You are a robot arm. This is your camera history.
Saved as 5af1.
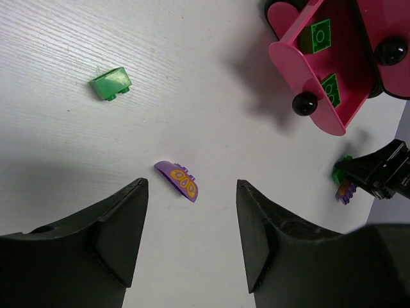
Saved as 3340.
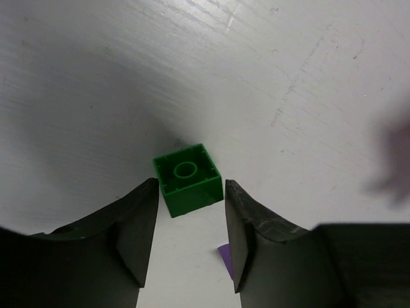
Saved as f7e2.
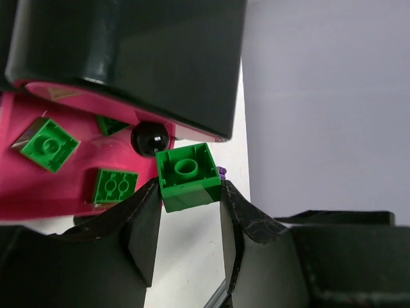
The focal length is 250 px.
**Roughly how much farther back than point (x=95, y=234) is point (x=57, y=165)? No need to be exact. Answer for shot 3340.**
The distance from the camera to point (x=57, y=165) exceeds that to point (x=95, y=234) by 6 centimeters.

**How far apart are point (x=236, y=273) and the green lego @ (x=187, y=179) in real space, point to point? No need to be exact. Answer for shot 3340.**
Straight-line distance, point (x=236, y=273) to the green lego @ (x=187, y=179): 5 centimeters.

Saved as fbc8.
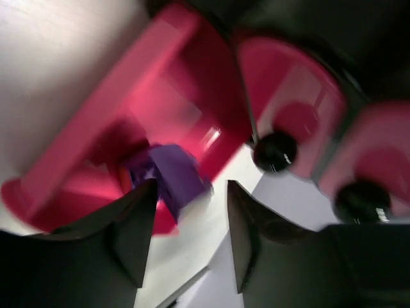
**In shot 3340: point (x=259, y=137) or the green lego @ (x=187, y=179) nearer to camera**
Between the green lego @ (x=187, y=179) and point (x=259, y=137), the nearer to the camera turns out to be the green lego @ (x=187, y=179).

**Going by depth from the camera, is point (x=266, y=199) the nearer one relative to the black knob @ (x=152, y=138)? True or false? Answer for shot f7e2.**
false

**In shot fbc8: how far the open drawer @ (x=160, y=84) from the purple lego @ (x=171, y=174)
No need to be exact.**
A straight line from the open drawer @ (x=160, y=84) to the purple lego @ (x=171, y=174) would be 7 centimeters long.

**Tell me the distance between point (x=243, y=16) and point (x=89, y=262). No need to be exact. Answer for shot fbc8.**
In the real scene, point (x=243, y=16) and point (x=89, y=262) are separated by 10 centimeters, point to point.

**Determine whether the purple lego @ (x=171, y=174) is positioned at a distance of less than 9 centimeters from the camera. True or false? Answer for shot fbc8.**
false

